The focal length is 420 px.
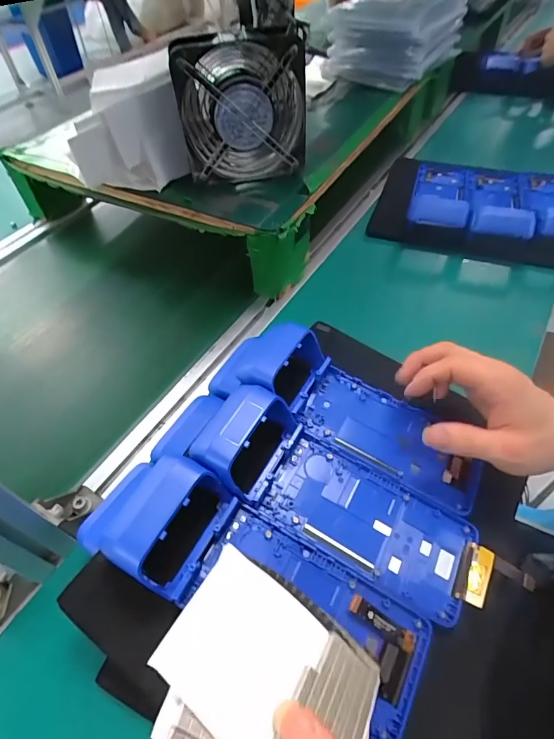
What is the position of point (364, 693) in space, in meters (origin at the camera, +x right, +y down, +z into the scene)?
(0.048, 0.180, 0.231)

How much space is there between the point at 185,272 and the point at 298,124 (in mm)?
260

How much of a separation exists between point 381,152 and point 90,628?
834 mm

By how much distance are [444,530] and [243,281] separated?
0.45 metres

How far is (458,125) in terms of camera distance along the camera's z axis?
2.825 ft

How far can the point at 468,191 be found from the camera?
2.256 feet

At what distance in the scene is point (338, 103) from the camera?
71.7cm

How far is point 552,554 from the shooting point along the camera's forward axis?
0.44 meters

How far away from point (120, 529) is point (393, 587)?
198 mm

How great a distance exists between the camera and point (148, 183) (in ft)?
1.83

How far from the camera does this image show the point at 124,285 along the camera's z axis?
665mm

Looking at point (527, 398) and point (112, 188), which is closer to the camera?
point (527, 398)

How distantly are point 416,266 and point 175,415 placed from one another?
40.1cm

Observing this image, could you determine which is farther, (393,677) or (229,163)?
(229,163)

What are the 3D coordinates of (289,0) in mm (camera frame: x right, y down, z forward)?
(27, -775, 877)

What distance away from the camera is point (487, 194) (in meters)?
0.67

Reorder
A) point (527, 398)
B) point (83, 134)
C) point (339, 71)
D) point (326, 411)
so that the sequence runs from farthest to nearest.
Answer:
1. point (339, 71)
2. point (83, 134)
3. point (326, 411)
4. point (527, 398)

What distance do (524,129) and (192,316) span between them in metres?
0.82

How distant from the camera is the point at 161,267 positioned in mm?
640

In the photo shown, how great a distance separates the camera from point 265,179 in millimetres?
553

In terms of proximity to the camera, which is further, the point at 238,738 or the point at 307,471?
the point at 307,471

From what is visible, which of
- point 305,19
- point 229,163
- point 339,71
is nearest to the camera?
point 229,163

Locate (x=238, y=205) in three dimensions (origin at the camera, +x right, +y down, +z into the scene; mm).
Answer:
(-47, -202, 515)
